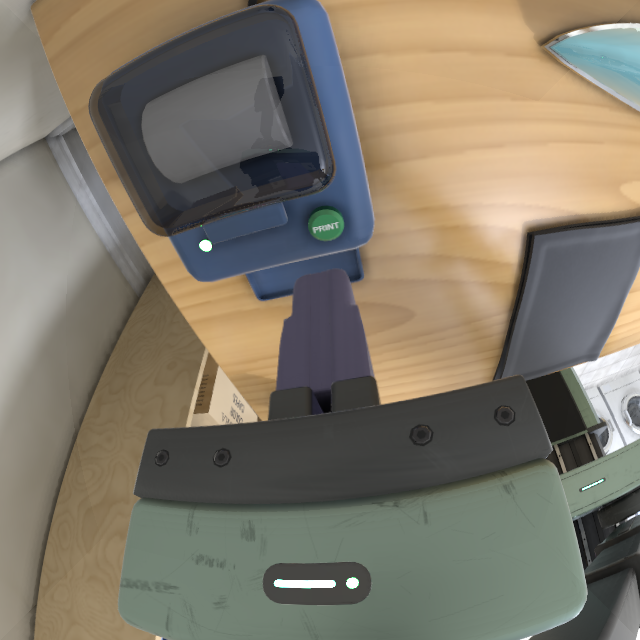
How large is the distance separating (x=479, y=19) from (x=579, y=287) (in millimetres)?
294

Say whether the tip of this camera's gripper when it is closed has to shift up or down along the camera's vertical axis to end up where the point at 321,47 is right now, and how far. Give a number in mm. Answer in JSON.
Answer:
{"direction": "up", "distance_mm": 115}

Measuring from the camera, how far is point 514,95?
0.551 ft

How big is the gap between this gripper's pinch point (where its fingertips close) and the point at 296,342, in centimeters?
4.0

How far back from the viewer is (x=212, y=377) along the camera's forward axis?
85.3cm

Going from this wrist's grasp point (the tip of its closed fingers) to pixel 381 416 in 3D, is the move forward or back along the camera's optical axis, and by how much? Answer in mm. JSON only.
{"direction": "back", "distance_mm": 67}

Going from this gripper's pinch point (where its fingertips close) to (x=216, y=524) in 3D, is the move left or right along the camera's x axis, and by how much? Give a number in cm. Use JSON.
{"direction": "left", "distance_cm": 2.5}

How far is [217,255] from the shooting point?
182mm

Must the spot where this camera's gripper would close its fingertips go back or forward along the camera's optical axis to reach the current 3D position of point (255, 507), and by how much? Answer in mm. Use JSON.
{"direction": "back", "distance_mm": 75}

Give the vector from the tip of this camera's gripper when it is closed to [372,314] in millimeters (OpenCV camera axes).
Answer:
(48, -1, 190)

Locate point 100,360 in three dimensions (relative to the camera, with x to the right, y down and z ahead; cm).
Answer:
(-66.0, 12.2, 81.3)

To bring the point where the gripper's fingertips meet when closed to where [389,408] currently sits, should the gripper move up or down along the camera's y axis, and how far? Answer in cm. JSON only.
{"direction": "down", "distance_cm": 2.3}

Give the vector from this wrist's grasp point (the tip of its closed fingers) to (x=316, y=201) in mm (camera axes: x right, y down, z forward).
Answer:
(-6, -57, 30)

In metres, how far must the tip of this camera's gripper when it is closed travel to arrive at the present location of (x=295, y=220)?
0.064

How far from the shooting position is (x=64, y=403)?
64.2 centimetres

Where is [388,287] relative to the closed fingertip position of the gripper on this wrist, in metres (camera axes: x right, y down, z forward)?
(0.060, -0.026, 0.166)

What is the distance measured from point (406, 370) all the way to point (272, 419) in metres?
0.336

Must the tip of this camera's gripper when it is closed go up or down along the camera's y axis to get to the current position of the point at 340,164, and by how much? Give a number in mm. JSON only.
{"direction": "up", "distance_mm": 72}

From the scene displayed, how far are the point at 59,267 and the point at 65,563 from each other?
29.54 inches

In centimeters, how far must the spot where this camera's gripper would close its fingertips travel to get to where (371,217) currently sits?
7.3
